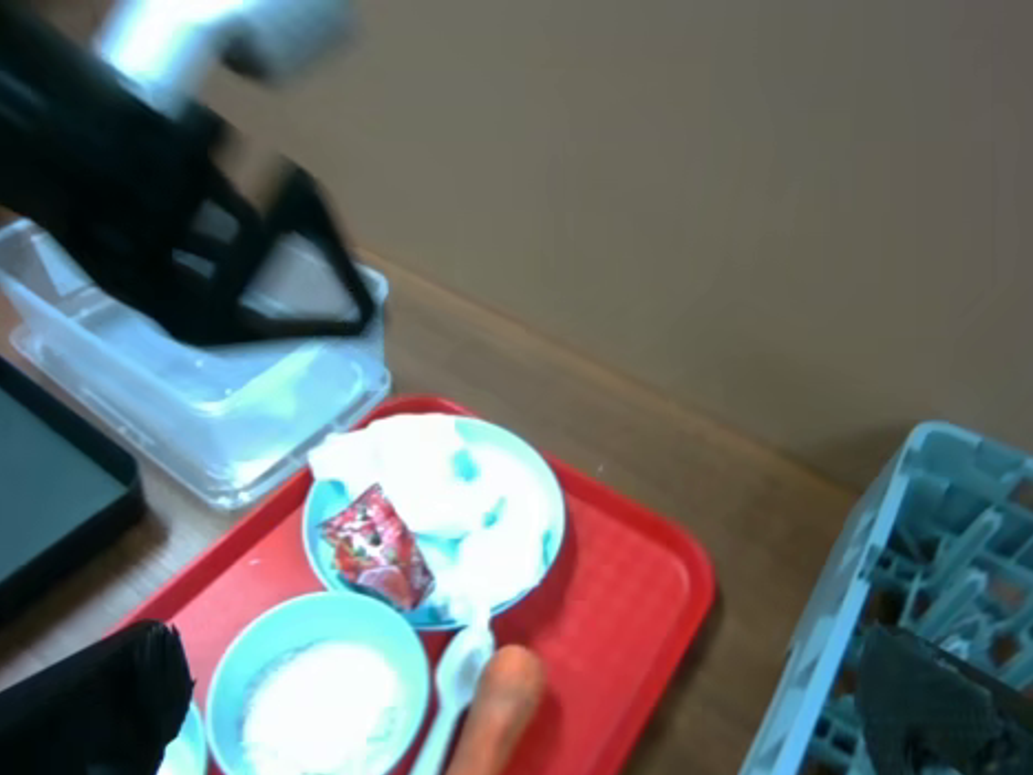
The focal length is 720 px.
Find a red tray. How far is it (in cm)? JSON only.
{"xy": [610, 617], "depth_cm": 48.2}
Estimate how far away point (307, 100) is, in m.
0.697
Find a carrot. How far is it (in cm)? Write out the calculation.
Pixel: (513, 676)
Opposite edges: (469, 716), (521, 735)
Size in pixels = √((521 − 469)² + (735 − 716)²) = 55 px
Actual size ≈ 3.1 cm
Distance = focal length × actual size ÷ size in pixels = 720 × 3.1 ÷ 55 = 40.6 cm
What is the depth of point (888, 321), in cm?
47.5
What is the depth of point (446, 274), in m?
0.724
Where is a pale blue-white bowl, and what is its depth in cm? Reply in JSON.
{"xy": [484, 433], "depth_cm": 56.4}
